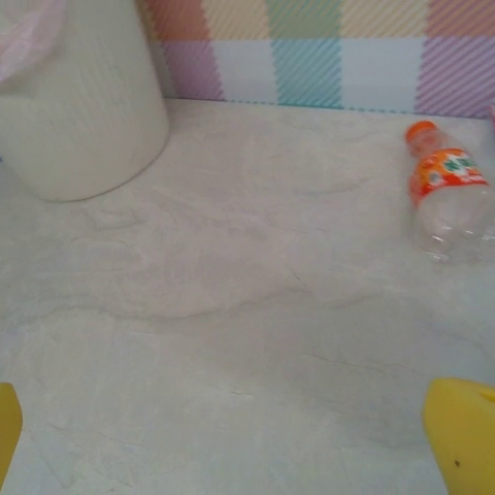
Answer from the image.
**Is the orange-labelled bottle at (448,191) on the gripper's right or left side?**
right

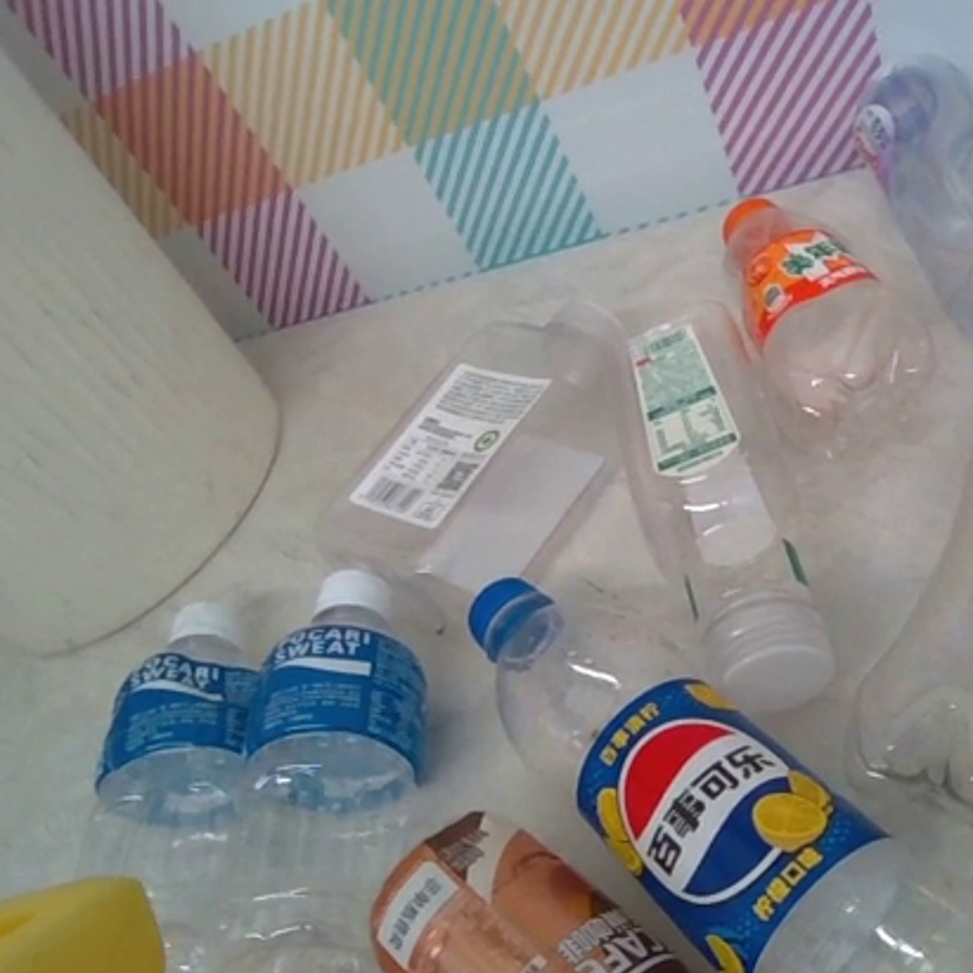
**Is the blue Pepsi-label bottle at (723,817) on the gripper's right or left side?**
right

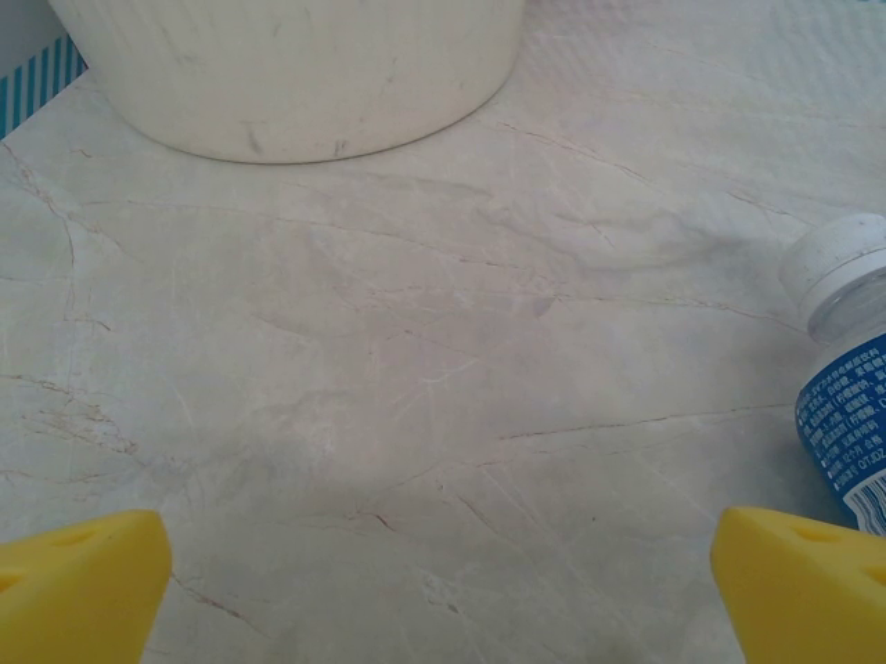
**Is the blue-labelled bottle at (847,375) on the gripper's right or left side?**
right

